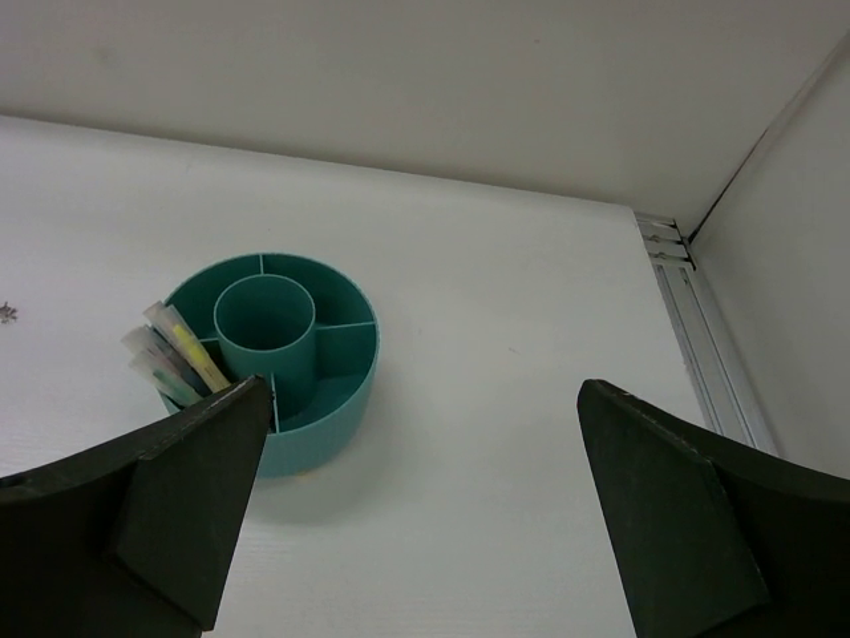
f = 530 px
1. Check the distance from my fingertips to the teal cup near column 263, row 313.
23.9 cm
